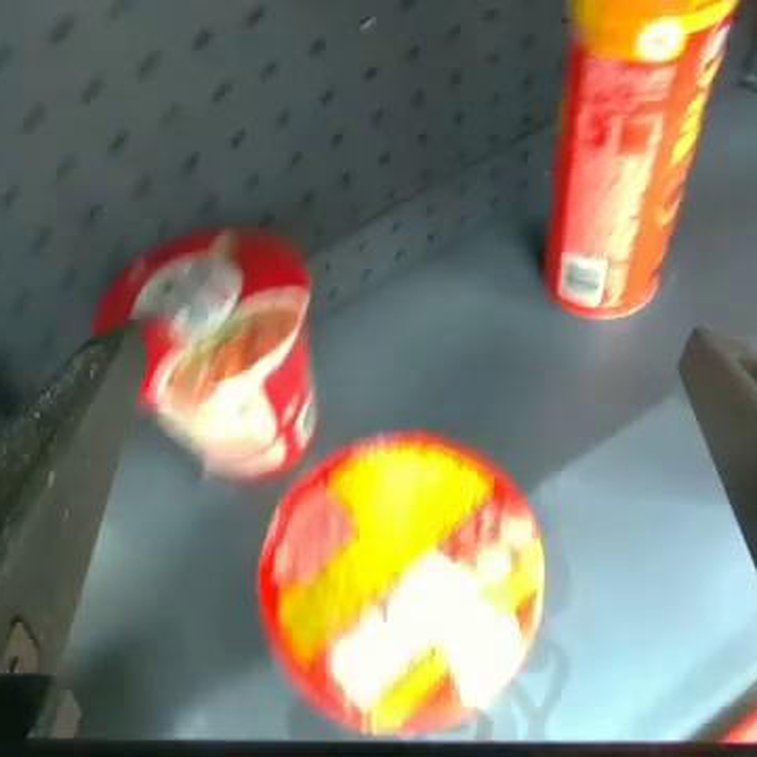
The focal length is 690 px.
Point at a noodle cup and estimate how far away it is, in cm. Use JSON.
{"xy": [213, 293], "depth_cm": 31.0}
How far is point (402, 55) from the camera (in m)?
0.330
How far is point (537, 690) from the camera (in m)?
0.295
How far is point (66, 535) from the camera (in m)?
0.094
